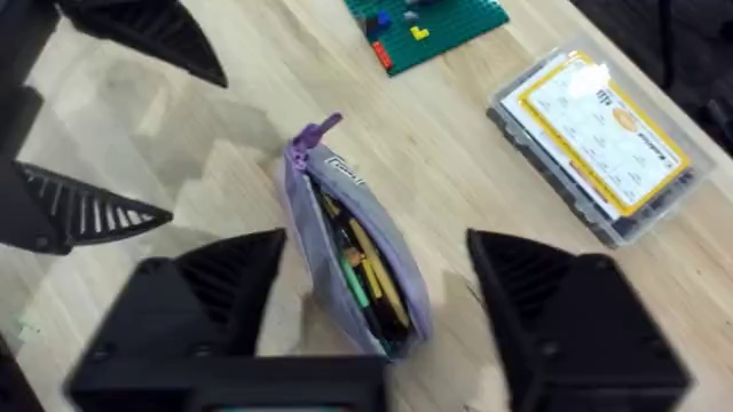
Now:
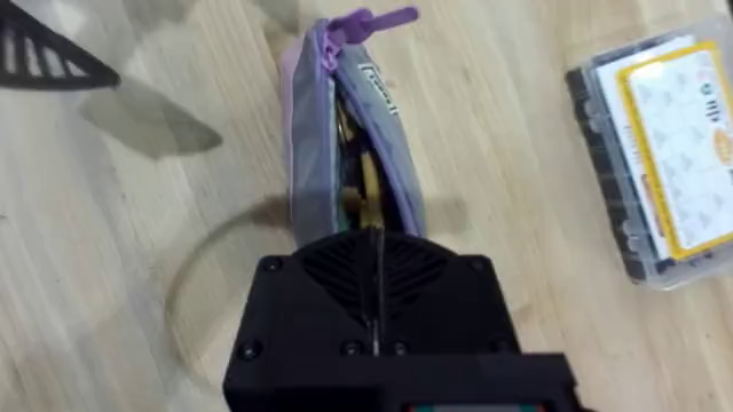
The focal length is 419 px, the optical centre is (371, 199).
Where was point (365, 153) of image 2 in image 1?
[351, 219]
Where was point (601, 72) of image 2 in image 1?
[506, 102]
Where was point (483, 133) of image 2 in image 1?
[440, 175]
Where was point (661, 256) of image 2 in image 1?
[613, 218]
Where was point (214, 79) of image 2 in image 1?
[232, 207]
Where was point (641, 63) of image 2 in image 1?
[533, 85]
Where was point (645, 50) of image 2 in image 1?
[533, 75]
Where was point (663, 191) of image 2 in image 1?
[591, 168]
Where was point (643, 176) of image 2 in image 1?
[570, 163]
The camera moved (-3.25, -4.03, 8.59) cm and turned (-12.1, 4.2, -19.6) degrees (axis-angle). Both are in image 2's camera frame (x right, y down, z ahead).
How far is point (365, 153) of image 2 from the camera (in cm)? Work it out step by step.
Same point in image 1: (351, 219)
Lens distortion: small
Without the rotation = (351, 219) rotated by (12.1, -4.2, 19.6) degrees = (330, 118)
Shift in x = 330 - 365 = -35 px
Pixels from centre = 330 - 371 = -41 px
Depth = (focal length × move right - pixels from centre × move ahead) / shift = (419 × (-3.25) - (-41) × 8.59) / (-35) = (-1361.75 - (-352.19)) / (-35) = -1009.56 / (-35) = 28.8 cm
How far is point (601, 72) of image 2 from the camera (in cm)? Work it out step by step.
Same point in image 1: (506, 102)
Lens distortion: small
Without the rotation = (506, 102) rotated by (12.1, -4.2, 19.6) degrees = (521, 57)
Shift in x = 521 - 601 = -80 px
Pixels from centre = 521 - 371 = 150 px
Depth = (focal length × move right - pixels from centre × move ahead) / shift = (419 × (-3.25) - 150 × 8.59) / (-80) = (-1361.75 - 1288.5) / (-80) = -2650.25 / (-80) = 33.1 cm
